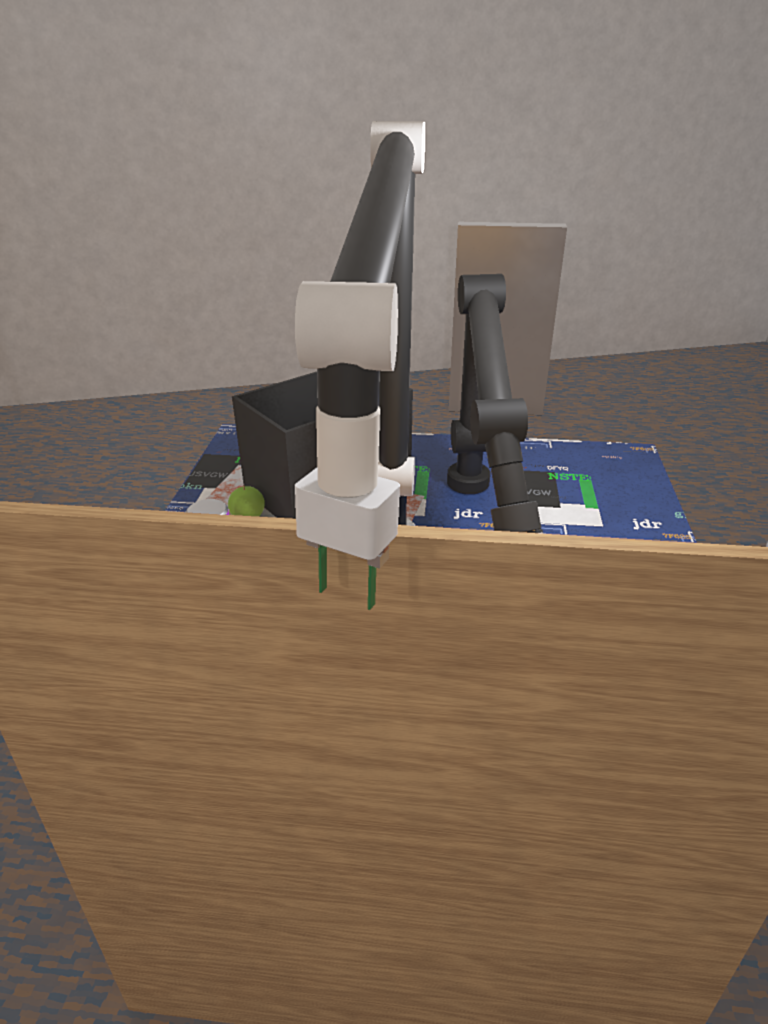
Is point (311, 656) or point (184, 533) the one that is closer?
point (184, 533)

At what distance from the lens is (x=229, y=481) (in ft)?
5.112

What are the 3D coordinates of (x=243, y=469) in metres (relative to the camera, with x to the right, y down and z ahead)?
(-0.294, -0.089, 1.487)

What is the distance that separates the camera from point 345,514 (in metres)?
0.643

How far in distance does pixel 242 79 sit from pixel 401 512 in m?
2.885

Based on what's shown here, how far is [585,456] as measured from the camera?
64.78 inches

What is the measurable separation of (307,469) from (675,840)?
84.3 centimetres

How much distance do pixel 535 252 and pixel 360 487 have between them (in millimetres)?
2994

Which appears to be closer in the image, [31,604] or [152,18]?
[31,604]

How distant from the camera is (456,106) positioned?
3.515 metres

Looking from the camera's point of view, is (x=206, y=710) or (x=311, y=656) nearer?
(x=311, y=656)

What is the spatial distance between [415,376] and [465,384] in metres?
2.833

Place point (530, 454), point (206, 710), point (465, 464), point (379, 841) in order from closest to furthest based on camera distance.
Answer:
1. point (206, 710)
2. point (379, 841)
3. point (465, 464)
4. point (530, 454)

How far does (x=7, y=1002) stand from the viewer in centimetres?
147.0

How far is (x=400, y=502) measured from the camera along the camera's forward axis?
1290 mm

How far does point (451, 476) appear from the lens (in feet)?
4.954

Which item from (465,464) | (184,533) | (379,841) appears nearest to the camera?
(184,533)

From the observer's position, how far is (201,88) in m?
3.260

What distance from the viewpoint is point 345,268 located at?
62.1 cm

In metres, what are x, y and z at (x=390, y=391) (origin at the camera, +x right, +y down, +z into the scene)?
(0.011, -0.202, 1.192)

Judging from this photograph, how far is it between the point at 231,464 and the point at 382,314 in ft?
3.696

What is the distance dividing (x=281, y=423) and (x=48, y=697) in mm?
751

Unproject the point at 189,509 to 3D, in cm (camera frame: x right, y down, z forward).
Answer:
(-34.7, -0.4, 126.6)
